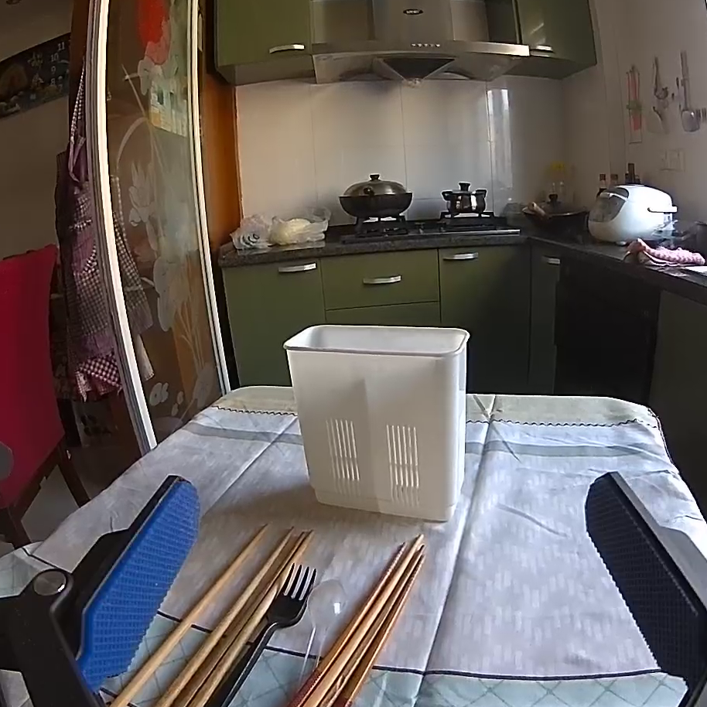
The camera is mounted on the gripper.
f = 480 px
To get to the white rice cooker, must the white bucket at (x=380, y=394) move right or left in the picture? right
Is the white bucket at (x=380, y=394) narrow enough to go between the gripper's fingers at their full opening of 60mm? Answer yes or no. no
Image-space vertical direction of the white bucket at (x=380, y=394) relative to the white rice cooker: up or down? down
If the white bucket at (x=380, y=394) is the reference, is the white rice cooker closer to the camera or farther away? farther
